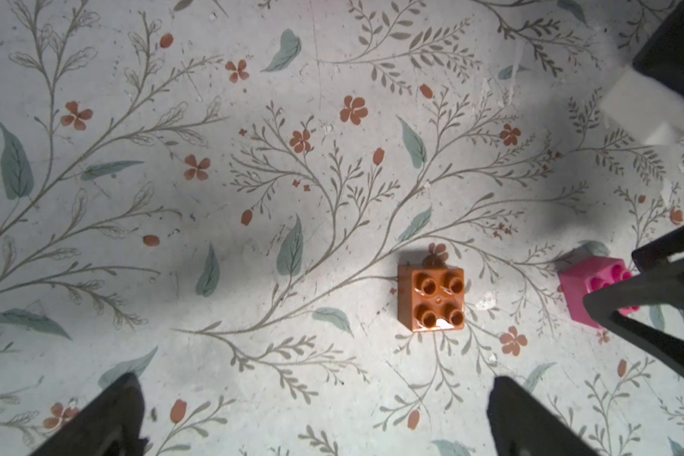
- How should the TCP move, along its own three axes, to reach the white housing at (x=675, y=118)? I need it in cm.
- Right: 13.0 centimetres, then up: 5.9 centimetres, then forward: 6.3 centimetres.
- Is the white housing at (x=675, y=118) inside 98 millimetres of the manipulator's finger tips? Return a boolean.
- False
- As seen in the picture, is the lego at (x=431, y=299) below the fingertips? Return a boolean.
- False.
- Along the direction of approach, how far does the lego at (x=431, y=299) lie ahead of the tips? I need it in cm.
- 7.9 centimetres.
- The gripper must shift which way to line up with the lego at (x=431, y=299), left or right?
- Right.
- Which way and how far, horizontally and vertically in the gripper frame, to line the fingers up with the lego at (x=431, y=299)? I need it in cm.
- Right: 5.7 centimetres, then down: 3.7 centimetres.
